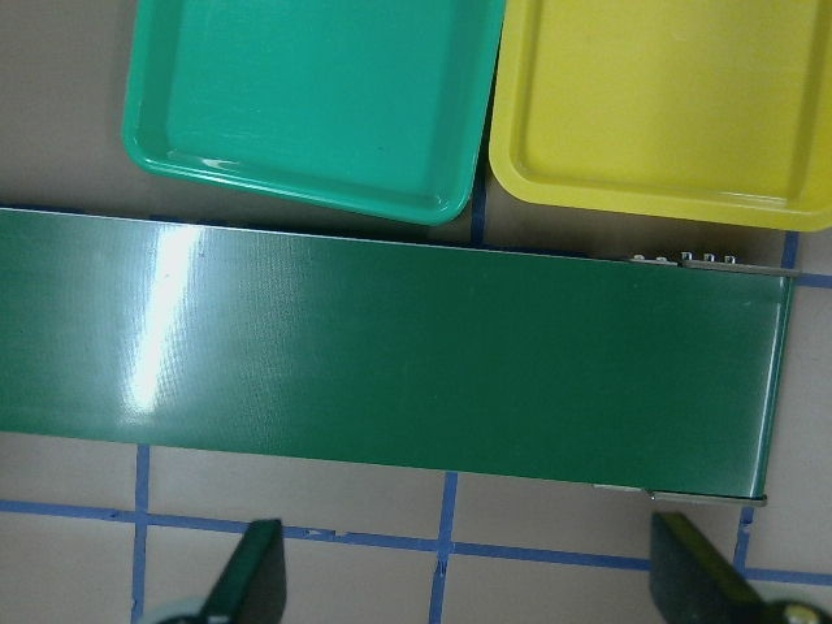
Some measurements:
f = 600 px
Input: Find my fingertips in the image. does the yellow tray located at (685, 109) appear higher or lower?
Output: higher
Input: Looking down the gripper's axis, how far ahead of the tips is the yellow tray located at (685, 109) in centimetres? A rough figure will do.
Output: 30
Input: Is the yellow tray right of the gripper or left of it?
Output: right
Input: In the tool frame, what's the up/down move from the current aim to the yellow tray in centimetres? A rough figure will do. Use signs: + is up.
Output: +17
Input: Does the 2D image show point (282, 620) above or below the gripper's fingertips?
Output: below
